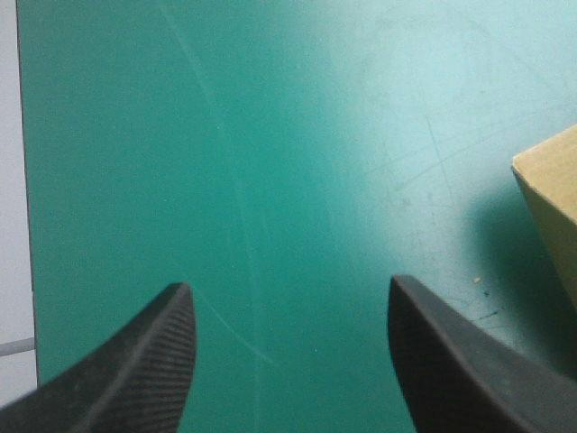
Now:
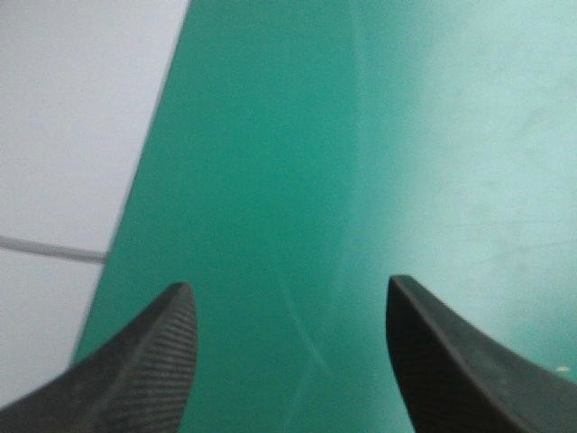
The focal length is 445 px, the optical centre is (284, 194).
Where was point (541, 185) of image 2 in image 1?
[391, 123]
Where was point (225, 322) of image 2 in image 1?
hidden
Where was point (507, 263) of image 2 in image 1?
[387, 203]
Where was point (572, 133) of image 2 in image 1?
[401, 68]
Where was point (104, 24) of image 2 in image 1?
out of view
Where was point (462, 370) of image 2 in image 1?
on the gripper
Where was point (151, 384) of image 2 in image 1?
on the gripper
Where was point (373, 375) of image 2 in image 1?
[310, 348]
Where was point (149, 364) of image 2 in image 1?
on the gripper
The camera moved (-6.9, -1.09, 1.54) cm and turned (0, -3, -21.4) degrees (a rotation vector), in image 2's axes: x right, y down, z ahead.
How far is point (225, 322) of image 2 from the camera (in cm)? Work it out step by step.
Same point in image 1: hidden, so can't triangulate
Depth: about 34.5 cm
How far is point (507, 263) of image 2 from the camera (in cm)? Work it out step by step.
Same point in image 1: (387, 203)
Lens distortion: small
With the camera's turn undone = (387, 203) rotated by (0, 3, 21.4) degrees = (401, 245)
Disparity in x = 401 - 507 = -106 px
Pixels from centre = 401 - 284 = 117 px
Depth = (focal length * move right - pixels from centre * move ahead) / disparity = (445 * (-6.9) - 117 * 1.54) / (-106) = (-3070.5 - 180.18) / (-106) = -3250.68 / (-106) = 30.7 cm
